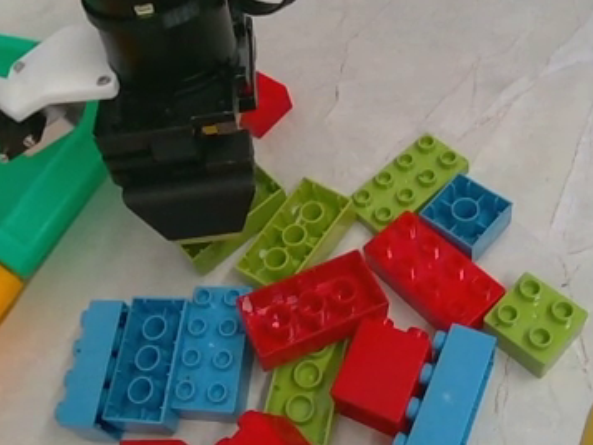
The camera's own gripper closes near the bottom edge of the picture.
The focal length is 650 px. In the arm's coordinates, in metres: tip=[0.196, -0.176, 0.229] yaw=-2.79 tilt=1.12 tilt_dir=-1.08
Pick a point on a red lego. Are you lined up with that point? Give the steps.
Red lego: pixel (313, 309)
Where the gripper would land if it went straight down: below the image
Error right in the image ≈ -0.022 m
Error up in the image ≈ 0.111 m
Image right, in the arm's axes = (cos(yaw), sin(yaw)) = (cos(-2.79), sin(-2.79)) = (-0.939, -0.344)
Image up, in the arm's axes = (-sin(yaw), cos(yaw)) = (0.344, -0.939)
Move = error right · image right + error up · image up = -0.022 · (-0.939, -0.344) + 0.111 · (0.344, -0.939) = (0.059, -0.097) m
New position = tip + move = (0.196, -0.176) + (0.059, -0.097) = (0.255, -0.273) m
Length of the move = √(0.059² + (-0.097)²) = 0.114 m
Lined up (within 0.02 m)? 0.114 ≥ 0.02, so no
